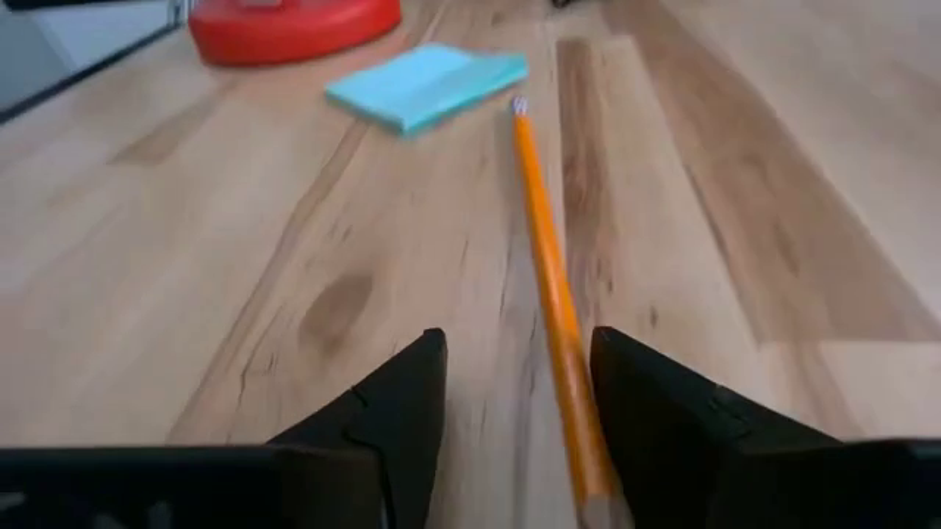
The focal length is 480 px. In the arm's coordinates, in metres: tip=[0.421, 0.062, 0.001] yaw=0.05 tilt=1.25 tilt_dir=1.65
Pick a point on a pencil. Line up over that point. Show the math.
Pencil: at (596, 490)
Going straight down, the gripper lands at: (527, 369)
Error right in the image ≈ 0.011 m
Error up in the image ≈ -0.030 m
Image right, in the arm's axes = (cos(yaw), sin(yaw)) = (cos(0.05), sin(0.05)) = (0.999, 0.050)
Image up, in the arm's axes = (-sin(yaw), cos(yaw)) = (-0.050, 0.999)
Move = error right * image right + error up * image up = 0.011 * (0.999, 0.050) + (-0.030) * (-0.050, 0.999) = (0.012, -0.029) m
New position = tip + move = (0.421, 0.062) + (0.012, -0.029) = (0.433, 0.033) m
Length of the move = sqrt(0.012^2 + (-0.029)^2) = 0.031 m
Lined up to begin with (within 0.02 m)? 0.031 >= 0.02, so no
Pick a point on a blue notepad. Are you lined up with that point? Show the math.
Blue notepad: at (435, 80)
Going straight down, the gripper lands at: (527, 369)
Error right in the image ≈ -0.033 m
Error up in the image ≈ 0.177 m
Image right, in the arm's axes = (cos(yaw), sin(yaw)) = (cos(0.05), sin(0.05)) = (0.999, 0.050)
Image up, in the arm's axes = (-sin(yaw), cos(yaw)) = (-0.050, 0.999)
Move = error right * image right + error up * image up = -0.033 * (0.999, 0.050) + 0.177 * (-0.050, 0.999) = (-0.042, 0.175) m
New position = tip + move = (0.421, 0.062) + (-0.042, 0.175) = (0.379, 0.237) m
Length of the move = sqrt((-0.042)^2 + 0.175^2) = 0.180 m
Lined up (within 0.02 m)? 0.180 >= 0.02, so no
